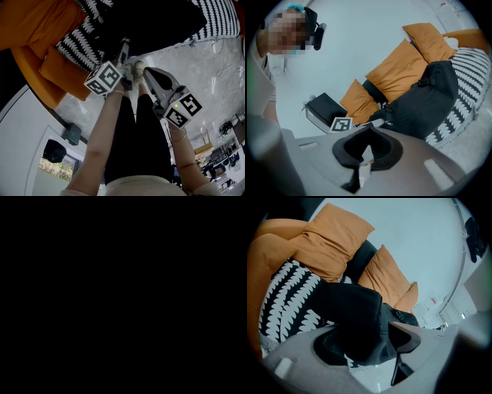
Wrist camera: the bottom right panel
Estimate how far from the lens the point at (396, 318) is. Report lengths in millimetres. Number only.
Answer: 300
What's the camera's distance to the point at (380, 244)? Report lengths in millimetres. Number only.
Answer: 394
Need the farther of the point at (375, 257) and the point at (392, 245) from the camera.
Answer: point at (392, 245)
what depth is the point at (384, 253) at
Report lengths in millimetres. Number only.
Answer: 325
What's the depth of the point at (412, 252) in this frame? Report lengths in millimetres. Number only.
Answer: 436
